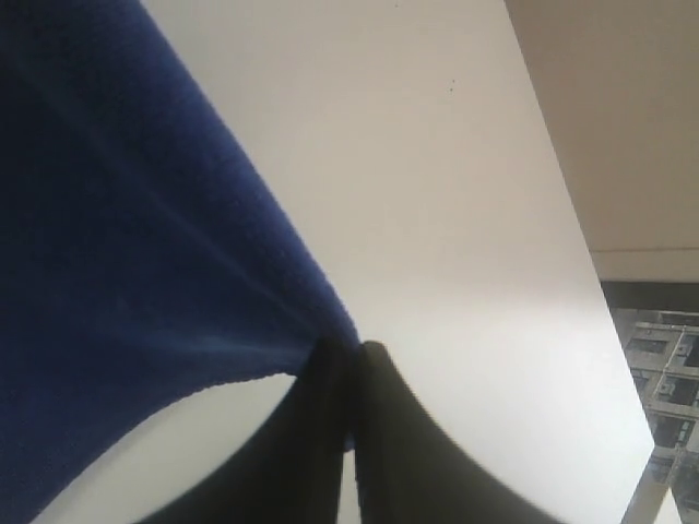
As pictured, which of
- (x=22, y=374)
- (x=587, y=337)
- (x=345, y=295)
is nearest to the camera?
(x=22, y=374)

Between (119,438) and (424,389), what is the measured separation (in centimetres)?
17.5

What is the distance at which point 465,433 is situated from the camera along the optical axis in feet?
1.126

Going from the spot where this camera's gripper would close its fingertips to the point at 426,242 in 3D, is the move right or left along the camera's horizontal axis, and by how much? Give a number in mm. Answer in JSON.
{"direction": "right", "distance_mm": 49}

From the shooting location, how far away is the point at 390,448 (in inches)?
2.99

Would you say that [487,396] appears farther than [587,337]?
No

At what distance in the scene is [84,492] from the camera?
0.201 meters

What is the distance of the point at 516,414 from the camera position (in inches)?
14.91

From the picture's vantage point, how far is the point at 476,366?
0.354 metres

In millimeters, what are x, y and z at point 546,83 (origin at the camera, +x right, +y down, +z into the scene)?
(292, -229, 799)

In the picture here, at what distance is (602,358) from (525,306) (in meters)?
0.124

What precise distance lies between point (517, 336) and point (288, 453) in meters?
0.339

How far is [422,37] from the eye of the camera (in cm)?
33.8

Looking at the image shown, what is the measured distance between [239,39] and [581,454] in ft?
1.305

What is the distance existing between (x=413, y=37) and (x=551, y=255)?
20.1cm

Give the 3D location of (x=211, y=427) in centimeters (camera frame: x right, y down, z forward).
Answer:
(-5.9, 8.2, 23.5)

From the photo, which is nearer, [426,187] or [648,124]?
[426,187]

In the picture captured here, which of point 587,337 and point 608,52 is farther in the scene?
point 608,52

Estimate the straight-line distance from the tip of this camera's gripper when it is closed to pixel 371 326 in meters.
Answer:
0.179

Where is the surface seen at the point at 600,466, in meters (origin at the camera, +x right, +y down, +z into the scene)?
(0.209, 0.189, 0.451)

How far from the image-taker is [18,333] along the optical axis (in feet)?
0.590

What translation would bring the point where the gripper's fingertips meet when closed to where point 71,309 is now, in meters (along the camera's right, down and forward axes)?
(-0.094, -0.008, 0.066)

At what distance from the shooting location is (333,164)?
0.286 meters

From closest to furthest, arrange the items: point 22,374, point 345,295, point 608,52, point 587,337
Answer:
point 22,374, point 345,295, point 587,337, point 608,52

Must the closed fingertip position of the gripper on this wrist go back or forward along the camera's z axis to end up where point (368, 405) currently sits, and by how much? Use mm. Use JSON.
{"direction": "back", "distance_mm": 32}

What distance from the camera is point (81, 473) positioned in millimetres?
198

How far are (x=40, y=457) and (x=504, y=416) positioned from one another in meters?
0.285
